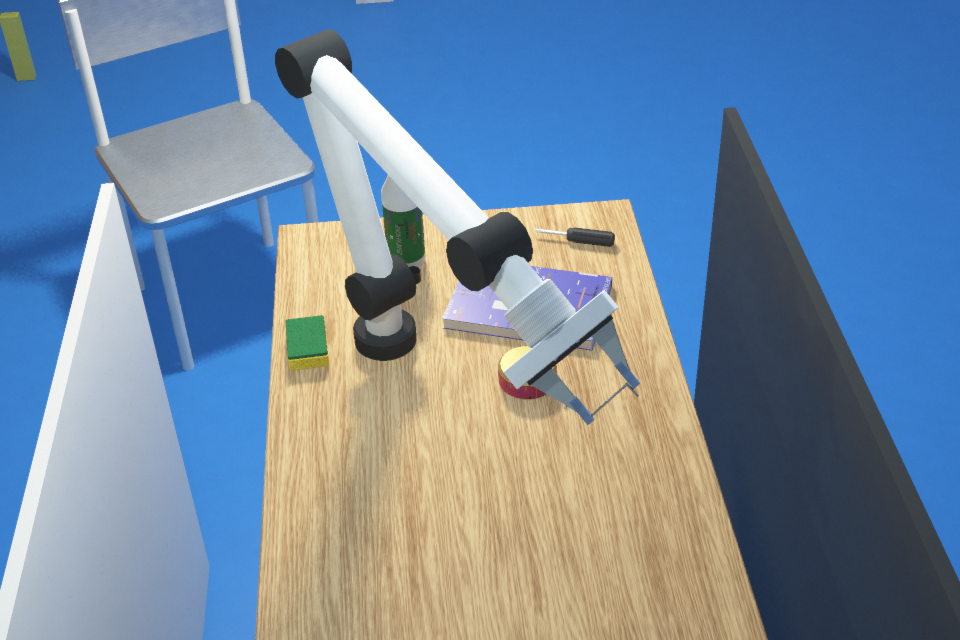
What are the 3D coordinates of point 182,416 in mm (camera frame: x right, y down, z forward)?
(-718, 233, 3136)

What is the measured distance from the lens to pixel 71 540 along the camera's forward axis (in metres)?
1.74

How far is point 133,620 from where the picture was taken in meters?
2.05

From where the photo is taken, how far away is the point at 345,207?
5.995ft

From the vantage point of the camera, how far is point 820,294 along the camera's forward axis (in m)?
1.78

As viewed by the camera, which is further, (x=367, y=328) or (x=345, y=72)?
(x=367, y=328)

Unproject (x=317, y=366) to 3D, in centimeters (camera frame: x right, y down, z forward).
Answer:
(-24.2, 6.9, 193.0)

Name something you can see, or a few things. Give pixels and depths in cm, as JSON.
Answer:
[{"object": "bottle", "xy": [402, 224], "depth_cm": 205.2}]

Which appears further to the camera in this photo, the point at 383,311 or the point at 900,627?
the point at 383,311

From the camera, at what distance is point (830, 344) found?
67.01 inches

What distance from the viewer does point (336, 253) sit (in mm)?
2154

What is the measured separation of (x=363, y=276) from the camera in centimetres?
187.1

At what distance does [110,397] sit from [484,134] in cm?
227.3

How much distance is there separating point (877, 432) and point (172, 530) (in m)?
1.37

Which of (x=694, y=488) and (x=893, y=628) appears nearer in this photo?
(x=893, y=628)

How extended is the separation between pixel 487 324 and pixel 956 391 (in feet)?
5.33

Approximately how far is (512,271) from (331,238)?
2.330ft

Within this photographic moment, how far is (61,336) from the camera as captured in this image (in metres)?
3.38
